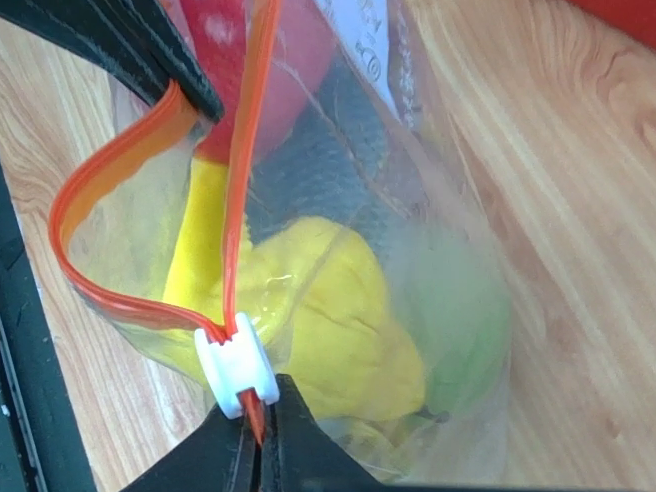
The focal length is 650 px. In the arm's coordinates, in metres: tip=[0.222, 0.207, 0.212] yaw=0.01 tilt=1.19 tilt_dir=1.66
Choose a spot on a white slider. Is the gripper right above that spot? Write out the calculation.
White slider: pixel (236, 367)
Spot straight below the gripper: (256, 390)
Offset right in the image ≈ 0.002 m
Offset up in the image ≈ -0.001 m
Image right, in the arm's axes = (cos(yaw), sin(yaw)) = (cos(0.01), sin(0.01)) = (1.000, 0.010)
Image up, in the arm's axes = (-sin(yaw), cos(yaw)) = (-0.010, 1.000)
Move = offset right × image right + offset up × image up = 0.002 × (1.000, 0.010) + (-0.001) × (-0.010, 1.000) = (0.002, -0.001) m
Target = tip + move = (0.222, 0.207) + (0.002, -0.001) = (0.224, 0.206) m
Length of the move = √(0.002² + (-0.001)²) = 0.002 m
Lined up (within 0.02 m)? 0.002 < 0.02, so yes
